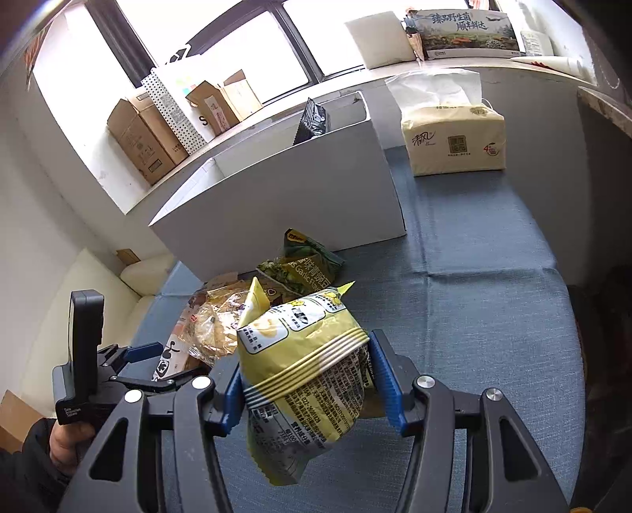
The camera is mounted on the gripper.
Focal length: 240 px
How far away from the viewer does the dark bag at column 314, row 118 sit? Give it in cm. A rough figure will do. 24 cm
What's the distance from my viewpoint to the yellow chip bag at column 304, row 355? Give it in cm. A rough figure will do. 8 cm
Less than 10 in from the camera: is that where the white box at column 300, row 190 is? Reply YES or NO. YES
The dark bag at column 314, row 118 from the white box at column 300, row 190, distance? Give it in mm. 111 mm
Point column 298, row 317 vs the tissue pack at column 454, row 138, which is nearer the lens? point column 298, row 317
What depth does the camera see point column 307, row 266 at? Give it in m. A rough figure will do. 0.20 m
